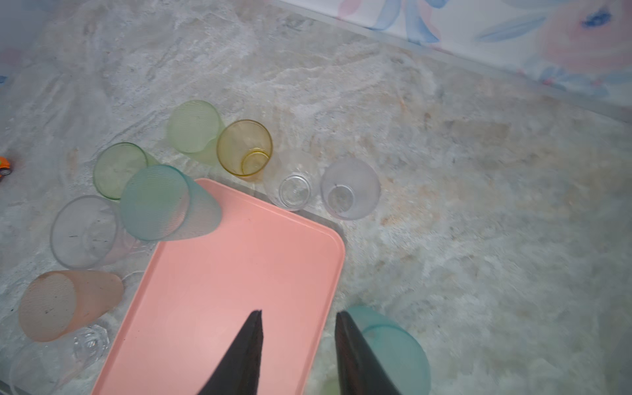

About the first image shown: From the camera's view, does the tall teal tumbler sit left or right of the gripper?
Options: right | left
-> left
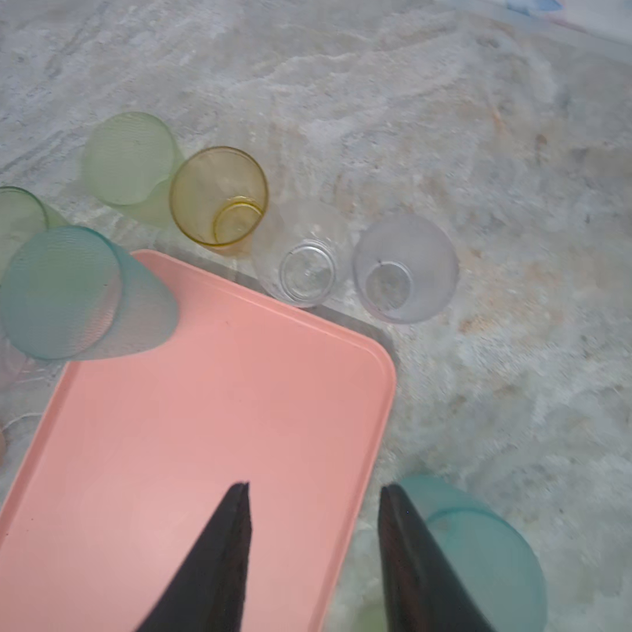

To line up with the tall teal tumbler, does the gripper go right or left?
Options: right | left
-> left
